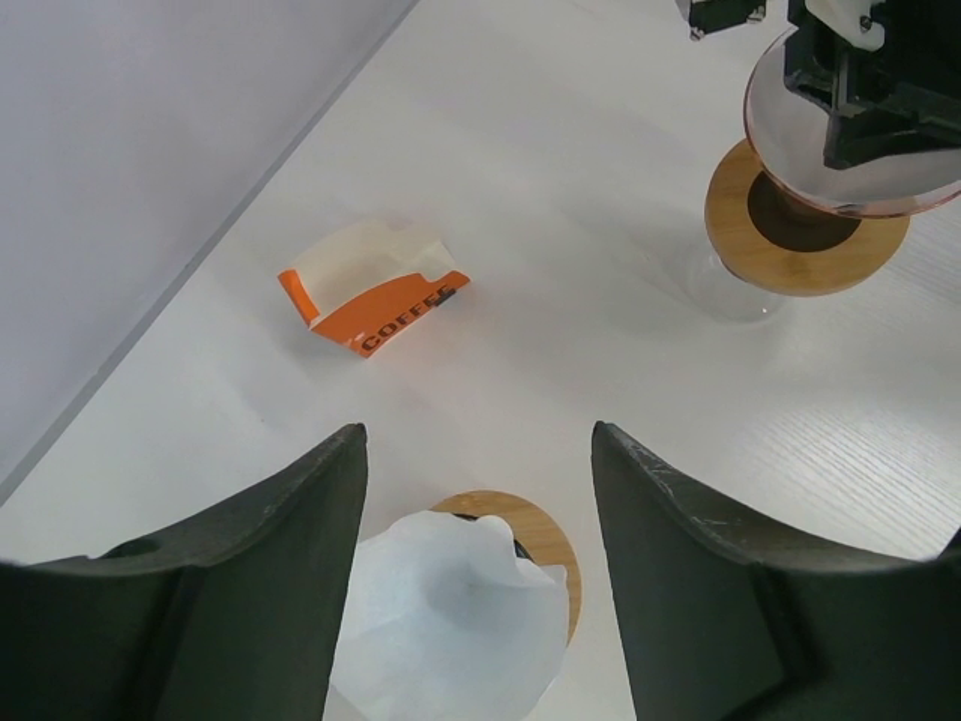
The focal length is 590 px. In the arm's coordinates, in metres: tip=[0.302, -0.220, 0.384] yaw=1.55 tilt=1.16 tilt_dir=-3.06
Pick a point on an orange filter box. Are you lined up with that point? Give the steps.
Orange filter box: at (371, 278)
Where the gripper would land, going straight down: (580, 498)
Offset right in the picture ≈ -0.143 m
Offset up in the picture ≈ 0.163 m
Picture right, in the arm's axes = (cos(yaw), sin(yaw)) = (cos(1.55), sin(1.55)) = (0.021, 1.000)
Picture up, in the arm's axes = (-sin(yaw), cos(yaw)) = (-1.000, 0.021)
Move = offset right × picture right + offset up × picture up = -0.143 × (0.021, 1.000) + 0.163 × (-1.000, 0.021) = (-0.166, -0.140) m
Target = tip + move = (0.302, -0.220) + (-0.166, -0.140) = (0.136, -0.360) m
Distance to move = √((-0.166)² + (-0.140)²) = 0.217 m
Lined up (within 0.02 m)? 0.217 ≥ 0.02, so no
